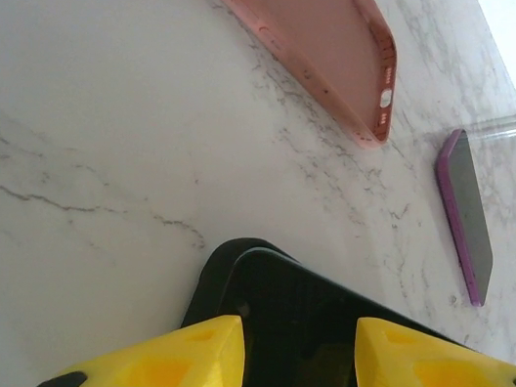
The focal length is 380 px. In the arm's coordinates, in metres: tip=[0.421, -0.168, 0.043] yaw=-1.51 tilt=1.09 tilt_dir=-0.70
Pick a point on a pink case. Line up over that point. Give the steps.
Pink case: pixel (318, 54)
Spot straight below the gripper: (249, 331)
Gap right in the image ≈ 0.046 m
Gap up in the image ≈ 0.113 m
Image right, in the arm's axes = (cos(yaw), sin(yaw)) = (cos(-1.51), sin(-1.51)) = (0.061, -0.998)
Image up, in the arm's axes = (-sin(yaw), cos(yaw)) = (0.998, 0.061)
Move = gap right × image right + gap up × image up = 0.046 × (0.061, -0.998) + 0.113 × (0.998, 0.061) = (0.116, -0.039) m
Goal = tip + move = (0.421, -0.168) + (0.116, -0.039) = (0.537, -0.207) m
Length of the move = √(0.116² + (-0.039)²) = 0.122 m
Already lined up (within 0.02 m)? 0.122 ≥ 0.02, so no
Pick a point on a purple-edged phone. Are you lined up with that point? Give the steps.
Purple-edged phone: pixel (469, 215)
Spot straight below the gripper: (249, 331)
Gap right in the image ≈ 0.252 m
Gap up in the image ≈ 0.073 m
Image right, in the arm's axes = (cos(yaw), sin(yaw)) = (cos(-1.51), sin(-1.51)) = (0.061, -0.998)
Image up, in the arm's axes = (-sin(yaw), cos(yaw)) = (0.998, 0.061)
Move = gap right × image right + gap up × image up = 0.252 × (0.061, -0.998) + 0.073 × (0.998, 0.061) = (0.088, -0.247) m
Goal = tip + move = (0.421, -0.168) + (0.088, -0.247) = (0.509, -0.415) m
Length of the move = √(0.088² + (-0.247)²) = 0.262 m
Lined up (within 0.02 m)? 0.262 ≥ 0.02, so no
